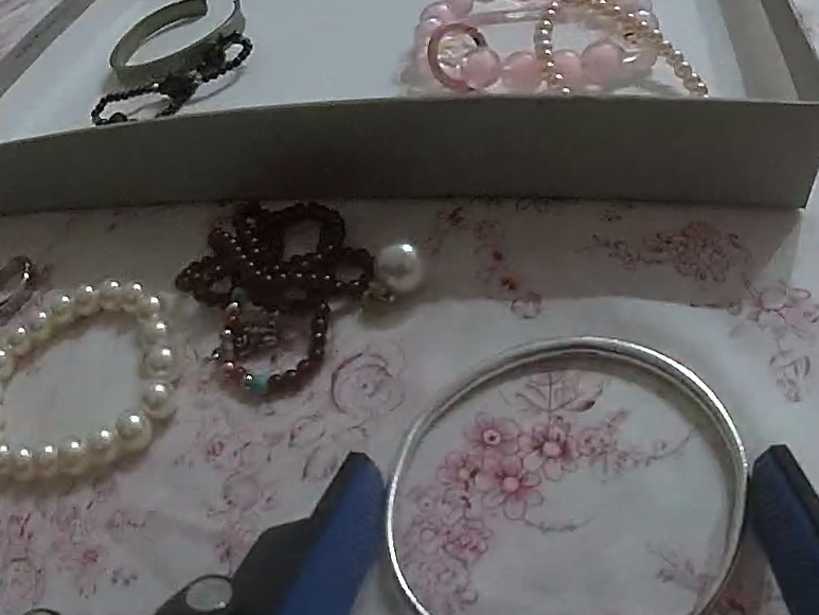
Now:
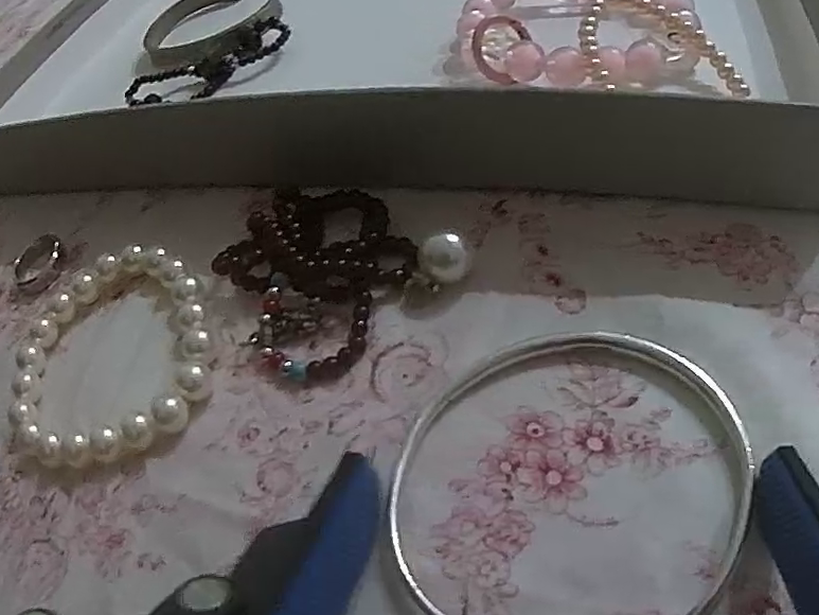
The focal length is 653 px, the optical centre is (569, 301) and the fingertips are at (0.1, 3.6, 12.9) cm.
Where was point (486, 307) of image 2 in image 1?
[443, 315]
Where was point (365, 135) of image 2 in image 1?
[324, 147]
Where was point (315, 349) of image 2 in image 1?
[276, 362]
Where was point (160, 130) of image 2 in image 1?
[126, 149]
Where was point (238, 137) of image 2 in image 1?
[202, 153]
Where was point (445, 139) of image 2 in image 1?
[403, 149]
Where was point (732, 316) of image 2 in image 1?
[689, 316]
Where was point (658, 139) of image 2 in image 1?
[615, 141]
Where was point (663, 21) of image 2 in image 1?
[620, 22]
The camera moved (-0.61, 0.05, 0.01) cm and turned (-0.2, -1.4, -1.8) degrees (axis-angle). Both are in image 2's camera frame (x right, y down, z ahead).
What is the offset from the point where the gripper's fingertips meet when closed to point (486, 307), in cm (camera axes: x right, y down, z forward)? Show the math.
In image 1: (443, 315)
Lens distortion: small
Corrected for the turn = (443, 315) rotated by (0.2, 1.4, 1.8) degrees = (459, 309)
Parallax in x = 459 − 486 = -27 px
Pixels from centre = 459 − 569 = -110 px
Depth = (focal length × move right − pixels from centre × move ahead) ÷ parallax = (653 × (-0.61) − (-110) × 0.01) ÷ (-27) = (-398.33 − (-1.1)) ÷ (-27) = -397.23 ÷ (-27) = 14.7 cm
Right of the camera = (x − centre x) × depth ÷ focal length = (486 − 569) × 14.7 ÷ 653 = -1.9 cm
Down from the camera = (y − centre y) × depth ÷ focal length = (307 − 301) × 14.7 ÷ 653 = 0.1 cm
From the fingertips = (right, down, depth) − fingertips = (-1.9, 0.1, 14.7) − (0.1, 3.6, 12.9) = (-2.0, -3.5, 1.8) cm
Between the fingers? no
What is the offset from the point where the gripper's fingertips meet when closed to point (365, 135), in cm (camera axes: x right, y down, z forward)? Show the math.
In image 1: (324, 147)
Lens distortion: too large to triangulate
Depth ≈ 15.5 cm
Right of the camera ≈ -5.1 cm
Down from the camera ≈ -4.2 cm
From the fingertips = (right, down, depth) − fingertips = (-5.1, -4.2, 15.5) − (0.1, 3.6, 12.9) = (-5.2, -7.8, 2.6) cm
Between the fingers? no
